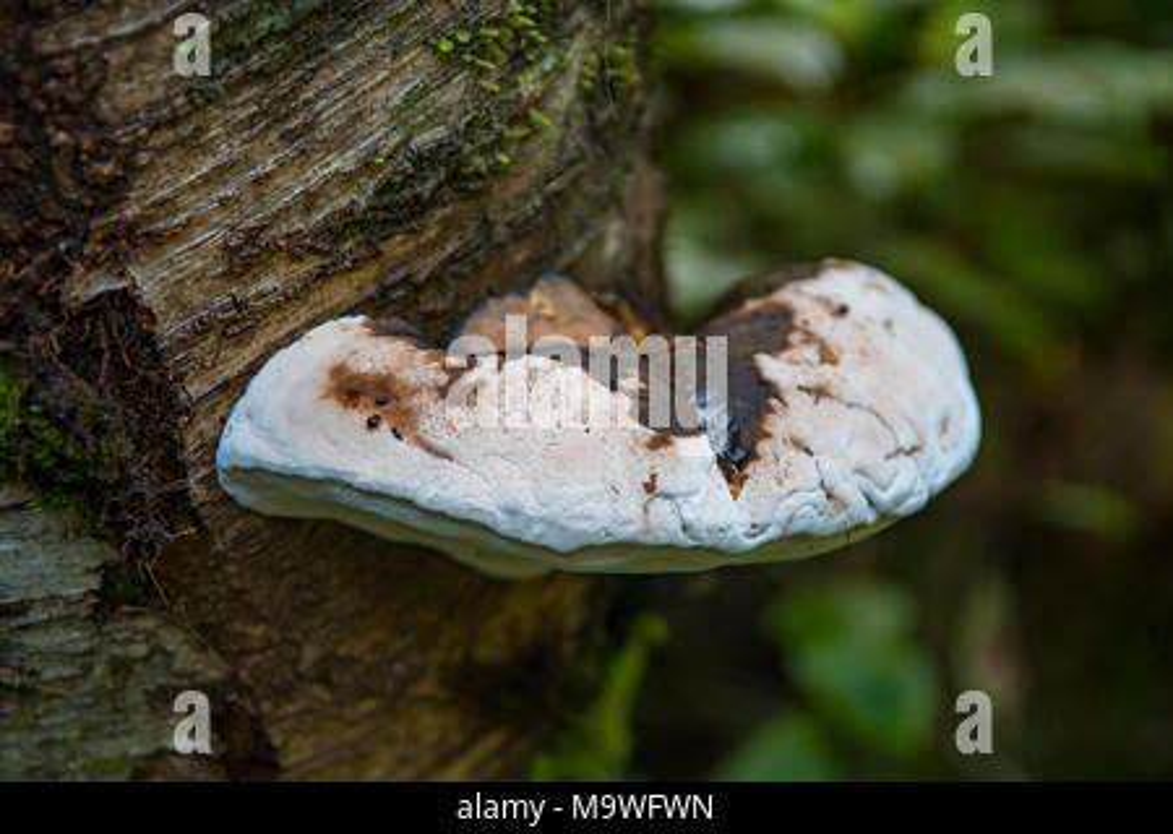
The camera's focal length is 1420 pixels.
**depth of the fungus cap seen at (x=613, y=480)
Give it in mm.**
~279mm.

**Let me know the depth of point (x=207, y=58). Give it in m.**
~0.283m.

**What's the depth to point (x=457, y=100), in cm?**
~30.9cm.

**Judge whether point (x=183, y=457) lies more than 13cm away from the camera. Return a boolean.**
True

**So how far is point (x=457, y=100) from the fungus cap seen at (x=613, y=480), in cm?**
~9.3cm.

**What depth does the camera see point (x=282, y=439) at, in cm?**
~28.7cm.

